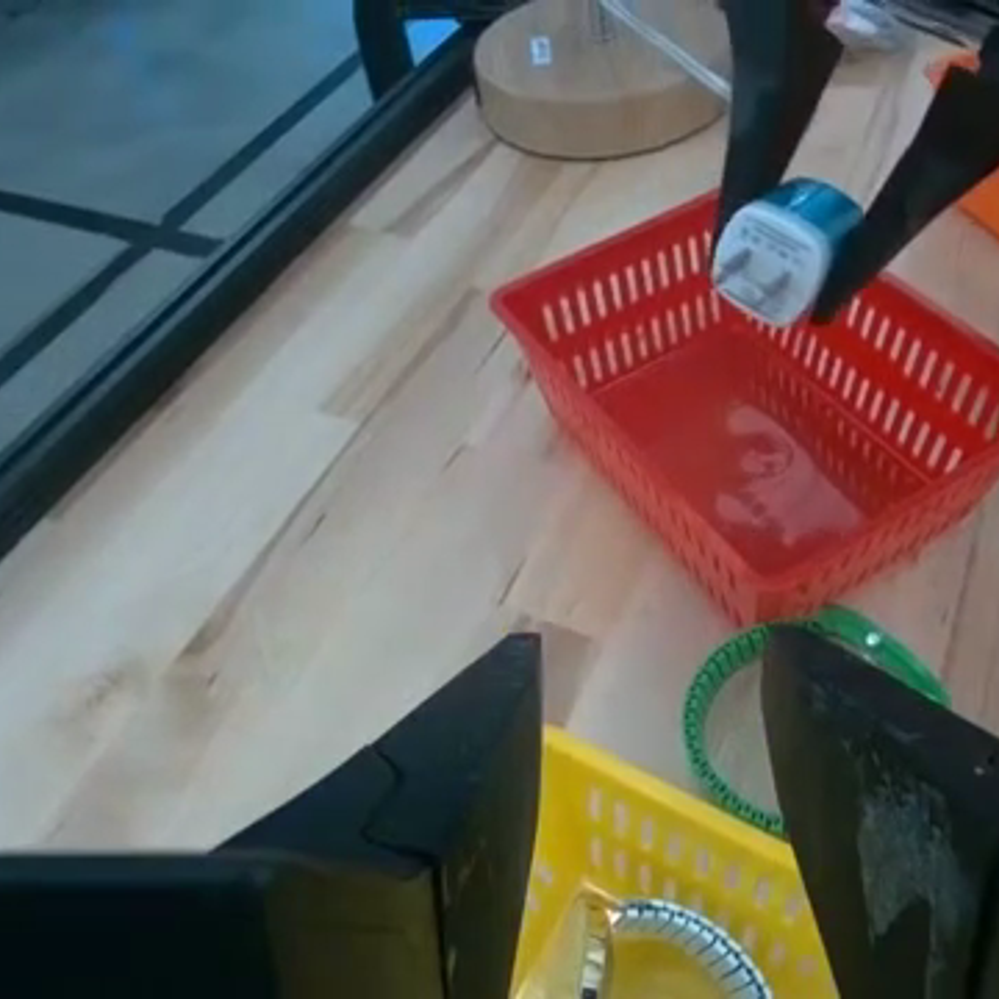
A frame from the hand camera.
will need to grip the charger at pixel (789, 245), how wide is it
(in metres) 0.030 metres
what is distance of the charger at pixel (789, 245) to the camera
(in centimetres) 23.9 centimetres
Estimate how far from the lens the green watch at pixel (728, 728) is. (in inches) 10.3 inches
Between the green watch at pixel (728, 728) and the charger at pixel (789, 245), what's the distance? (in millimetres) 137 millimetres
